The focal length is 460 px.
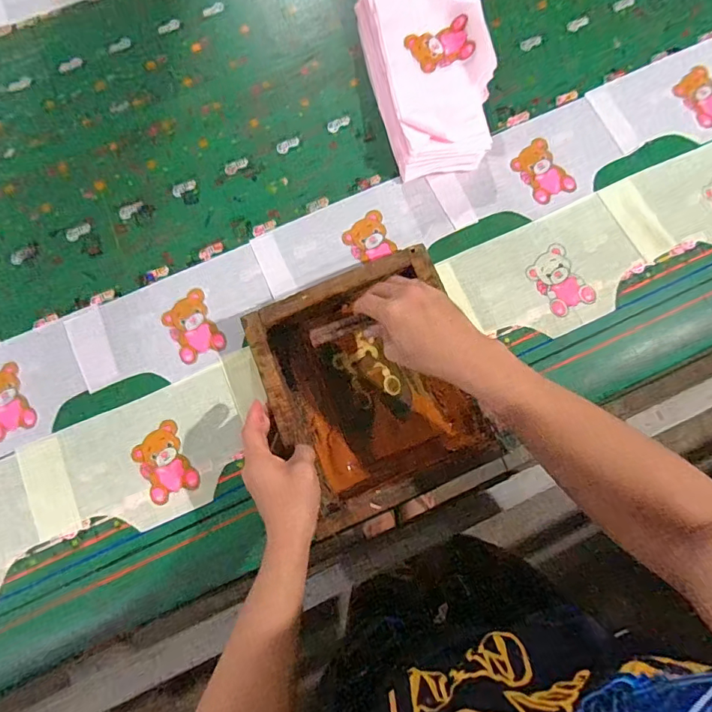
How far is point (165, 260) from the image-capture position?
593 millimetres

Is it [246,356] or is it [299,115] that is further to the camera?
[299,115]

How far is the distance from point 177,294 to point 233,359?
11.5cm

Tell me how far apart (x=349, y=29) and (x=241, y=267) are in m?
0.389

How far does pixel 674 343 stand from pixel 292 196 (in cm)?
52.2

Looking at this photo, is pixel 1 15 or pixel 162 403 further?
pixel 1 15

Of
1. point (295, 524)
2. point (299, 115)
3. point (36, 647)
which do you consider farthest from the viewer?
point (299, 115)

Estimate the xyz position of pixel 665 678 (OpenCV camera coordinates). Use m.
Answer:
(0.190, 0.198, 0.290)

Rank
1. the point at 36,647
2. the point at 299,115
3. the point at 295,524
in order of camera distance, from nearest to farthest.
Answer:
the point at 295,524 → the point at 36,647 → the point at 299,115

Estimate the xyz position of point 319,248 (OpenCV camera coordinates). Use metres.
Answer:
(-0.048, -0.142, 0.597)

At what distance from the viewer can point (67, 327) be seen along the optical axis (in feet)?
1.875

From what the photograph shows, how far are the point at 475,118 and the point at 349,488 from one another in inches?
19.08

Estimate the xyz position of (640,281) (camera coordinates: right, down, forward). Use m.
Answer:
(0.360, -0.095, 0.584)

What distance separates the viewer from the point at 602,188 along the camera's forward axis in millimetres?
603

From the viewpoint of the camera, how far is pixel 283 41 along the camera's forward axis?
2.127 feet

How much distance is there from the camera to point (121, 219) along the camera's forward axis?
60.5 centimetres

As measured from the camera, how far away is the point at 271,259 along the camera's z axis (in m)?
0.592

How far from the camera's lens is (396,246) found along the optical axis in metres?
0.595

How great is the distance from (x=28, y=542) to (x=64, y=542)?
4.2cm

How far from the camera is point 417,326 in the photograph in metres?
0.416

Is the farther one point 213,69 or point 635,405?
point 213,69

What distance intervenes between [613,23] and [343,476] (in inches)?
28.40

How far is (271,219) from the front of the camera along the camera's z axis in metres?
0.603
